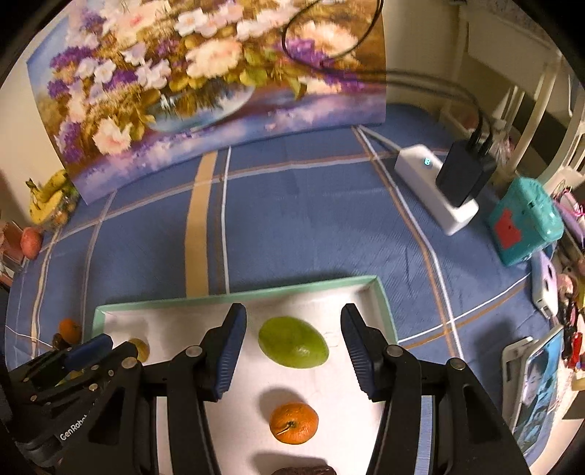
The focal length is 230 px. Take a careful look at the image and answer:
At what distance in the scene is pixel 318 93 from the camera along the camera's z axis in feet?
0.844

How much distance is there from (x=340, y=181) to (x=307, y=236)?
0.278 feet

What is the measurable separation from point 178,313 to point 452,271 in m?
0.272

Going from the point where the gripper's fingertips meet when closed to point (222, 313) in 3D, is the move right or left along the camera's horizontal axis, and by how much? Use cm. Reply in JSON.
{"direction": "left", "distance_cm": 6.3}

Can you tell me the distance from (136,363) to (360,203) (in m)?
0.234

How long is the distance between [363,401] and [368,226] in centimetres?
16.4

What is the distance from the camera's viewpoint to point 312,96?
0.856ft

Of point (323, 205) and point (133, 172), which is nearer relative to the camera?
point (323, 205)

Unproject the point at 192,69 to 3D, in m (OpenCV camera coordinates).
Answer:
(-0.131, -0.240, 0.203)

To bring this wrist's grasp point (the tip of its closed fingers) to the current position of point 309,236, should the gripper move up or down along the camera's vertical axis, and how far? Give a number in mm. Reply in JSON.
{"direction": "up", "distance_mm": 51}

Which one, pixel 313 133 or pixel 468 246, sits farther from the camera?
pixel 313 133

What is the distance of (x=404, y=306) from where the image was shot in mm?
177

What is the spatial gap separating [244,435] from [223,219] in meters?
0.214

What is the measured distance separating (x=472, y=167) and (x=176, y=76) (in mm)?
360

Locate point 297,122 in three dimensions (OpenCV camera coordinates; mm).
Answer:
(9, -188, 290)

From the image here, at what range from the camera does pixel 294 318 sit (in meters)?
0.157

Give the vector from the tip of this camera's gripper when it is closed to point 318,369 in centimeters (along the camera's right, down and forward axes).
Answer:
(2.1, 5.9, 3.2)

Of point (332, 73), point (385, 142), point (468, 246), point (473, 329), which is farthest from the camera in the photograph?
point (385, 142)

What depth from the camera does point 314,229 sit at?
0.219m

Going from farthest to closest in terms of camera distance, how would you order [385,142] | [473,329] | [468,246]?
[385,142] → [468,246] → [473,329]

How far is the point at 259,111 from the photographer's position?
27.0 cm

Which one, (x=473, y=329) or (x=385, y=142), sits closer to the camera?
(x=473, y=329)

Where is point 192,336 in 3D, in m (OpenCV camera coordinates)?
(-0.092, 0.079, 0.182)

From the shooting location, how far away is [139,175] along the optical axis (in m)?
0.304

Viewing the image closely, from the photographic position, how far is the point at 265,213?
0.766ft

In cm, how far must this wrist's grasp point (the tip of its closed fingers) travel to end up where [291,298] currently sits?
5.3

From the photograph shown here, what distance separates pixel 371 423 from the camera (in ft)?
0.436
